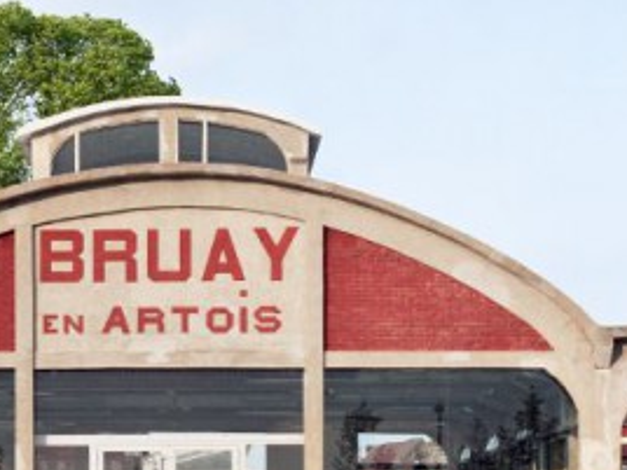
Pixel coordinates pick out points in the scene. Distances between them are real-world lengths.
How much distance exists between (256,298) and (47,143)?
573 centimetres

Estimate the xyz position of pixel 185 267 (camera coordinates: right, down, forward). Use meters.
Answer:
(-1.96, 0.50, 29.87)

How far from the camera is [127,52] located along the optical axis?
55.3 metres

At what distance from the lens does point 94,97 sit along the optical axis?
53888mm

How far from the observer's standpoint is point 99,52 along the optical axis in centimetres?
5483

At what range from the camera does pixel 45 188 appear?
1170 inches

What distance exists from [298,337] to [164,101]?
550 cm

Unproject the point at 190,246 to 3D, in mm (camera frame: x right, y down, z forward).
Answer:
(-1889, 178, 29938)

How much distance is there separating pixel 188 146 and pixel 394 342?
5.57m

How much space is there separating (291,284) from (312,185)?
1535 millimetres

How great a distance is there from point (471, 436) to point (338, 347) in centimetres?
451

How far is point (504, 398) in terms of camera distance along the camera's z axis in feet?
105

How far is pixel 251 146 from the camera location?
33652 millimetres

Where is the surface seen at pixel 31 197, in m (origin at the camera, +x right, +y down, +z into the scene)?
(-4.35, -0.58, 29.91)

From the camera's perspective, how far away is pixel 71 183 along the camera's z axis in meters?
29.8

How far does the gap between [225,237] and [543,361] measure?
523 cm

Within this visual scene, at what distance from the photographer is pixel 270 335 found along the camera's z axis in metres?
29.8

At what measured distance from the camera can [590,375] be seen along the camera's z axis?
30.0 meters
